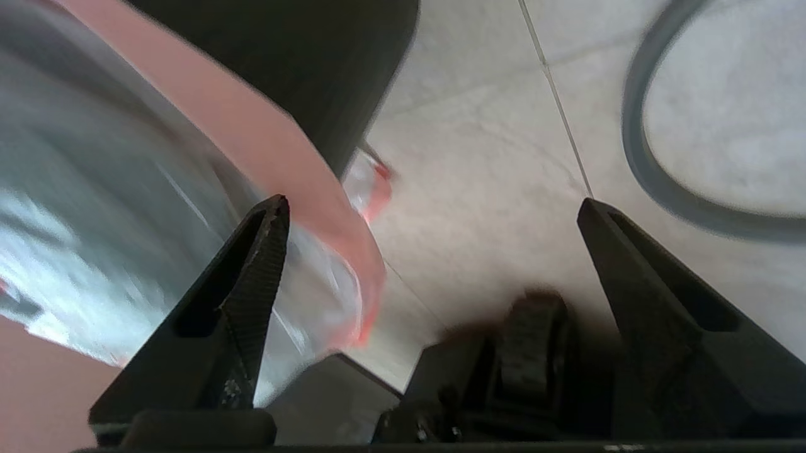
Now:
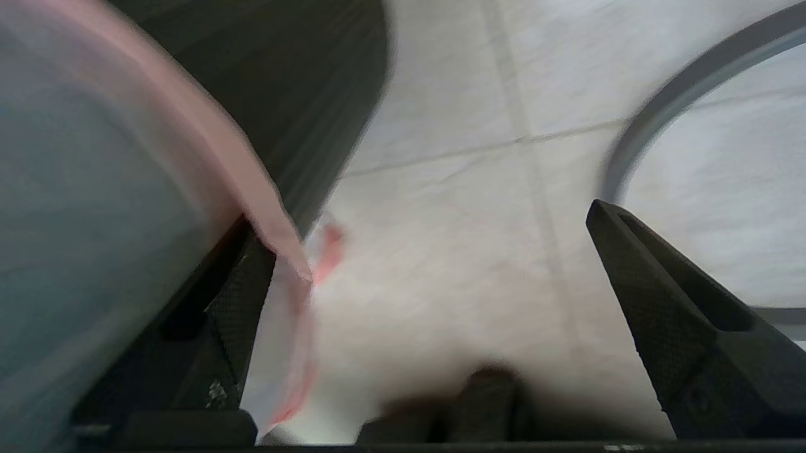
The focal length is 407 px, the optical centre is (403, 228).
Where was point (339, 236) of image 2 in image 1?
[384, 174]
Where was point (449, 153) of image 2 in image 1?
[475, 84]
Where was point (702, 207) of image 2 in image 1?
[732, 115]
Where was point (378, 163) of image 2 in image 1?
[412, 101]
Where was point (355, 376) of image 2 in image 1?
[413, 306]
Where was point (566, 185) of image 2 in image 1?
[590, 105]
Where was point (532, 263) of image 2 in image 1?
[564, 186]
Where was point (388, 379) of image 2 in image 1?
[443, 307]
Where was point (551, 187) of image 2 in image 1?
[576, 108]
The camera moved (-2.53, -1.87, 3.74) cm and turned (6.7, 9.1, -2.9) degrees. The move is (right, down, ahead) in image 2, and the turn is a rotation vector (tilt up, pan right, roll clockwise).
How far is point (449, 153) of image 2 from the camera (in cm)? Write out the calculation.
In image 1: (475, 84)
Lens distortion: small
Without the rotation = (475, 84) rotated by (-6.7, -9.1, 2.9) degrees = (414, 140)
Disparity in x = 414 - 449 = -35 px
Pixels from centre = 414 - 403 = 11 px
Depth = (focal length · move right - pixels from centre · move ahead) / disparity = (407 · (-2.53) - 11 · 3.74) / (-35) = (-1029.71 - 41.14) / (-35) = -1070.85 / (-35) = 30.6 cm
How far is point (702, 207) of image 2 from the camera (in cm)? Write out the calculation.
In image 1: (732, 115)
Lens distortion: small
Without the rotation = (732, 115) rotated by (-6.7, -9.1, 2.9) degrees = (634, 187)
Disparity in x = 634 - 702 = -68 px
Pixels from centre = 634 - 403 = 231 px
Depth = (focal length · move right - pixels from centre · move ahead) / disparity = (407 · (-2.53) - 231 · 3.74) / (-68) = (-1029.71 - 863.94) / (-68) = -1893.65 / (-68) = 27.8 cm
